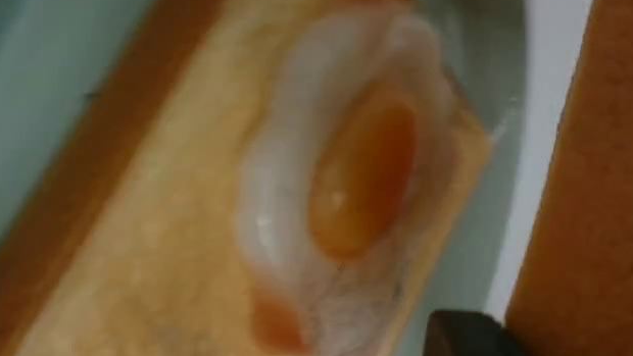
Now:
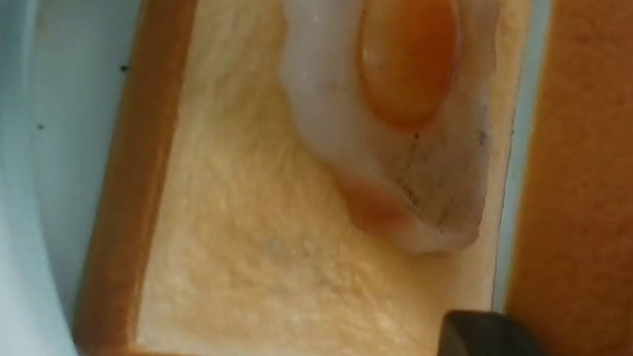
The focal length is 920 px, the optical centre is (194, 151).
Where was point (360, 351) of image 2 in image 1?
out of view
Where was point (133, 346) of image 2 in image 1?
out of view
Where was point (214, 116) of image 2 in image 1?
[165, 182]
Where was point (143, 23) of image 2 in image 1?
[125, 57]
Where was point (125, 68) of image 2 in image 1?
[91, 95]
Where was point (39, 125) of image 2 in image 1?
out of view
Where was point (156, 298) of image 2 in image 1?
[36, 354]
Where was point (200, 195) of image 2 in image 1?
[121, 259]
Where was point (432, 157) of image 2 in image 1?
[346, 295]
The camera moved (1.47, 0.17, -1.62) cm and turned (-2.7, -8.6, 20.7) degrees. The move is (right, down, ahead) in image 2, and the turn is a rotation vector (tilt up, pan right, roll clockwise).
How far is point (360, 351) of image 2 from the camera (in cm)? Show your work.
In image 1: out of view, so can't triangulate
Depth by eye ≈ 19.7 cm
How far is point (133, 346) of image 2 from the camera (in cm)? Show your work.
In image 1: out of view, so can't triangulate
Depth by eye ≈ 15.7 cm
